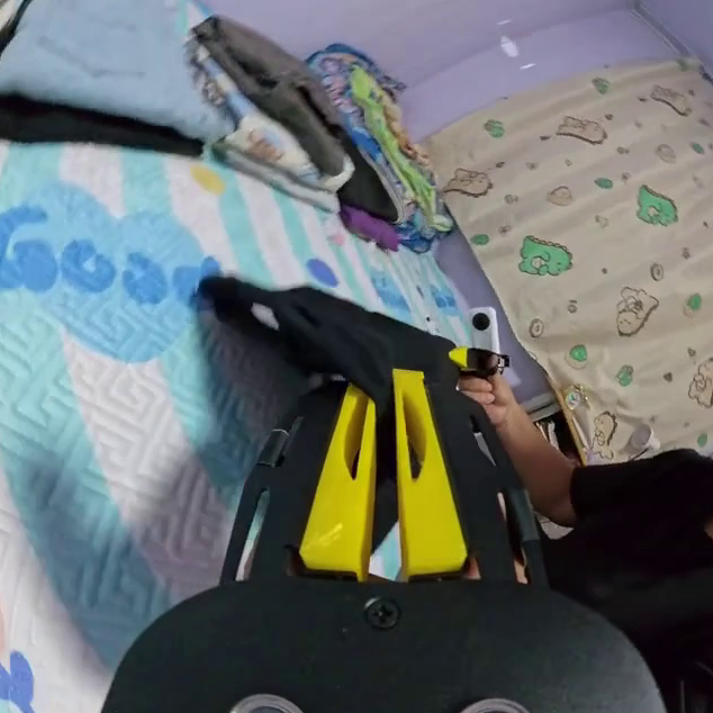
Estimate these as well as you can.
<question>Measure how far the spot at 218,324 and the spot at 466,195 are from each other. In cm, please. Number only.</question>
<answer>202.4</answer>
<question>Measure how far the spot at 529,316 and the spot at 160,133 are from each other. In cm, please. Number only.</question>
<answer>202.9</answer>
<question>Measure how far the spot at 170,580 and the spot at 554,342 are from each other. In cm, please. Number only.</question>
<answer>216.2</answer>
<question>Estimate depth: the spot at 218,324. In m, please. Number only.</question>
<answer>0.385</answer>
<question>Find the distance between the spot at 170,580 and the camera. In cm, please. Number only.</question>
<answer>19.6</answer>
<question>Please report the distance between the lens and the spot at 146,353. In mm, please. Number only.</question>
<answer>285</answer>
